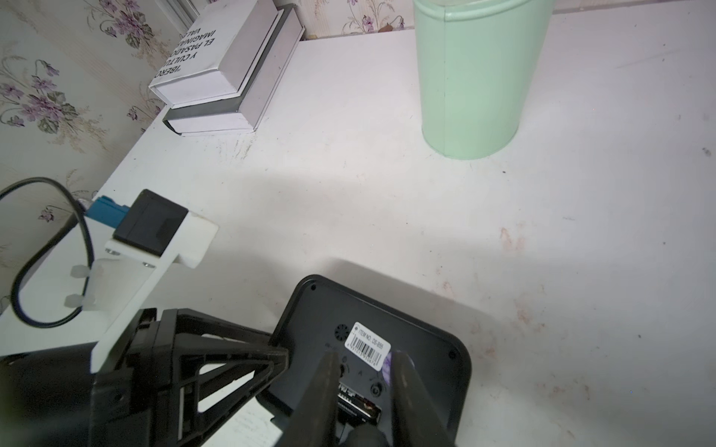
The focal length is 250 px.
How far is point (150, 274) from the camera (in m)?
0.14
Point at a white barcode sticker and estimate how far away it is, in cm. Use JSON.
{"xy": [366, 345], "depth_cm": 18.7}
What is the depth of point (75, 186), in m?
0.47
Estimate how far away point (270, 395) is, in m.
0.19
